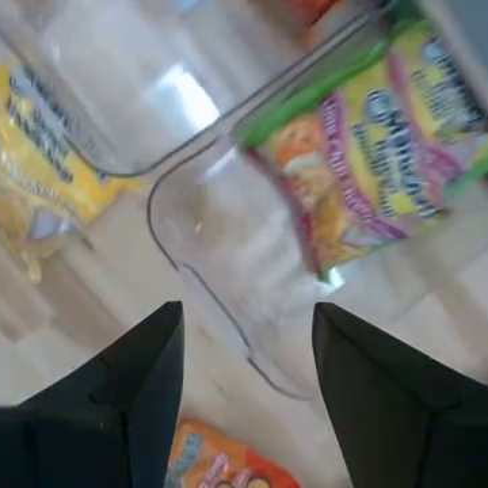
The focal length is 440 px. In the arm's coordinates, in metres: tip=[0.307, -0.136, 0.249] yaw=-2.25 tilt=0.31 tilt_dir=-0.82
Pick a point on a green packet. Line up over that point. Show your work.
Green packet: pixel (377, 153)
Spot straight below the gripper: (209, 251)
Error right in the picture ≈ 0.117 m
Error up in the picture ≈ 0.074 m
Picture right, in the arm's axes = (cos(yaw), sin(yaw)) = (cos(-2.25), sin(-2.25)) = (-0.628, -0.778)
Picture up, in the arm's axes = (-sin(yaw), cos(yaw)) = (0.778, -0.628)
Move = error right × picture right + error up × picture up = 0.117 × (-0.628, -0.778) + 0.074 × (0.778, -0.628) = (-0.016, -0.137) m
New position = tip + move = (0.307, -0.136) + (-0.016, -0.137) = (0.291, -0.273) m
Length of the move = √((-0.016)² + (-0.137)²) = 0.138 m
Lined up already (within 0.02 m)? 0.138 ≥ 0.02, so no
